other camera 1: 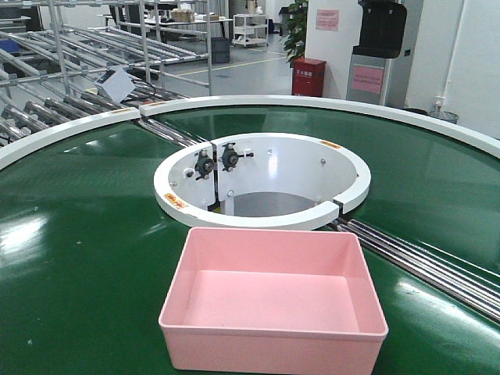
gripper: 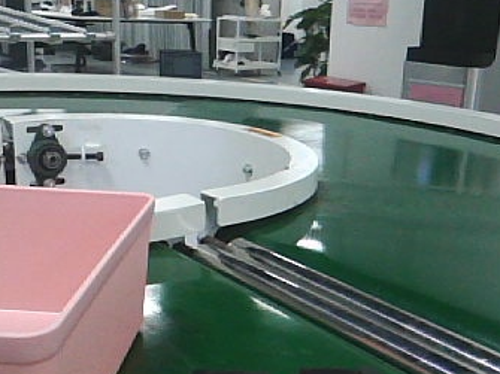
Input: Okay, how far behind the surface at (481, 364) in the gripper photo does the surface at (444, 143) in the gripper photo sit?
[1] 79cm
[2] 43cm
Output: [1] 79cm
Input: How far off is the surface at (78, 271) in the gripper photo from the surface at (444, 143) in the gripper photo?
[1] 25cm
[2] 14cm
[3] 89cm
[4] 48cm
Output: [3] 89cm
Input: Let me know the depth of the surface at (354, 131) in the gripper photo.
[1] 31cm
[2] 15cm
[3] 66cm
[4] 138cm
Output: [4] 138cm
